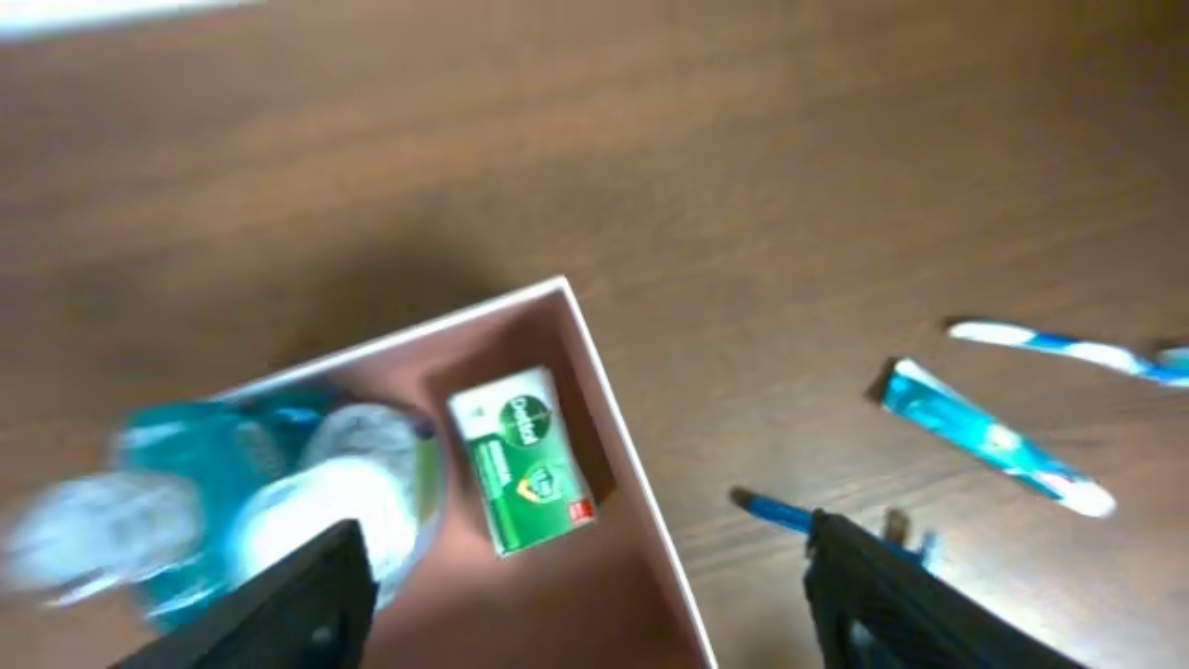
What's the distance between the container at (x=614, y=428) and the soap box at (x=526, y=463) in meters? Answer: 0.066 meters
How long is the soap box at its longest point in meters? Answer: 0.088 meters
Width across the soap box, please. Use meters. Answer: 0.051 meters
